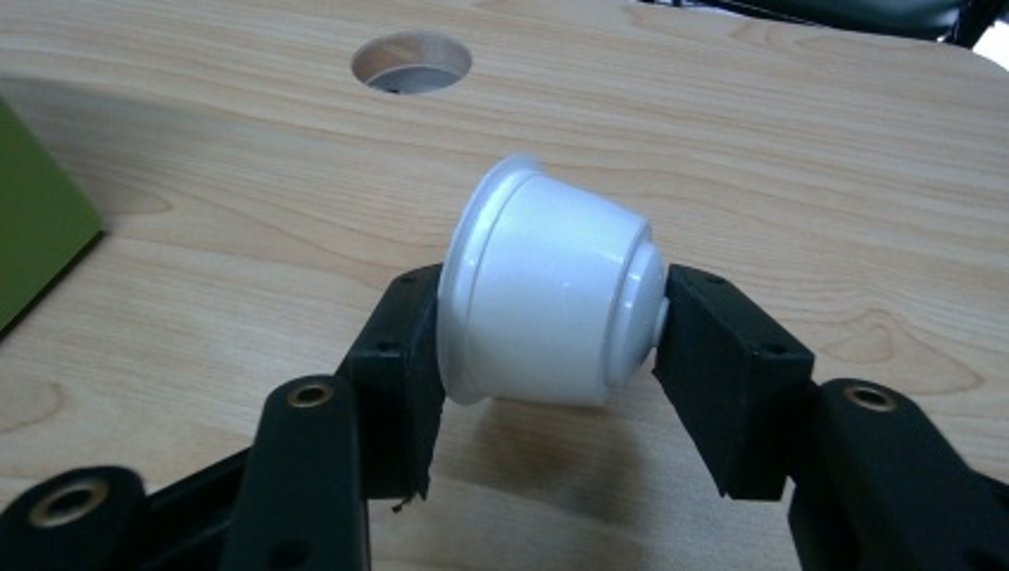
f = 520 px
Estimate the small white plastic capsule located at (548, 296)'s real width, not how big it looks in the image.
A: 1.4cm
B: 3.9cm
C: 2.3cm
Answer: B
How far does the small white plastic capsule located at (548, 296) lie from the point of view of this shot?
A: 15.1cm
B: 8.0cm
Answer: B
